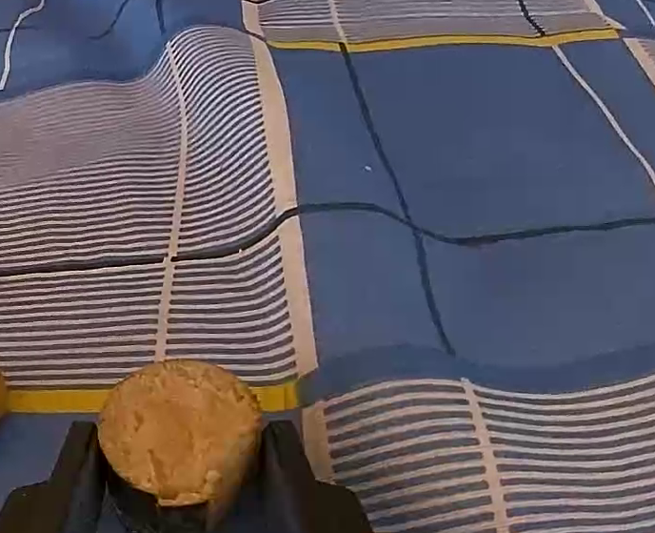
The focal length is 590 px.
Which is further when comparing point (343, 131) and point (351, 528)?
point (343, 131)

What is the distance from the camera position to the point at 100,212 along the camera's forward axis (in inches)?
7.09

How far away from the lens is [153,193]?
0.184 metres

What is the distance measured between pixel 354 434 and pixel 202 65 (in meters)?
0.152

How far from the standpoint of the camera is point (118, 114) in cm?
21.6

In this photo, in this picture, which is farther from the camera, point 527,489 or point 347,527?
point 527,489

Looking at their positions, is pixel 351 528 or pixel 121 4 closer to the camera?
pixel 351 528

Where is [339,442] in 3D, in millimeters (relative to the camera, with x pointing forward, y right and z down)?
(120, 3, 37)

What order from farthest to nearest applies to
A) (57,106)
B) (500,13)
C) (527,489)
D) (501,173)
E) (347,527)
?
(500,13) → (57,106) → (501,173) → (527,489) → (347,527)

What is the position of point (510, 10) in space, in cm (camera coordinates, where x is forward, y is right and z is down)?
(25.2, 9.3, -11.8)

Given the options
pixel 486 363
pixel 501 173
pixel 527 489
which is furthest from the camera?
pixel 501 173

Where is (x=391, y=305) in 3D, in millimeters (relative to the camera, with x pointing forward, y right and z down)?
(136, 15, 9)

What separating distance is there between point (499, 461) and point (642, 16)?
25.7 centimetres

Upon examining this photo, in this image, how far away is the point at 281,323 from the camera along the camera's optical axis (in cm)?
14.1

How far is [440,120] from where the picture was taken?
0.203m

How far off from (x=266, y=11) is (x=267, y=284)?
162mm

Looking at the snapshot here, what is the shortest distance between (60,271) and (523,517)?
144mm

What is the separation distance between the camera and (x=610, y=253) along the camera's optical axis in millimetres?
162

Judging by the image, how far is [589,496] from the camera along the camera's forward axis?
113 mm

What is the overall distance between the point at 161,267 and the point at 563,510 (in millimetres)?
124

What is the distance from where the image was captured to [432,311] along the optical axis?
142 millimetres

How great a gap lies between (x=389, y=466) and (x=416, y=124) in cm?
12.7

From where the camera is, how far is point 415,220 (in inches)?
6.76
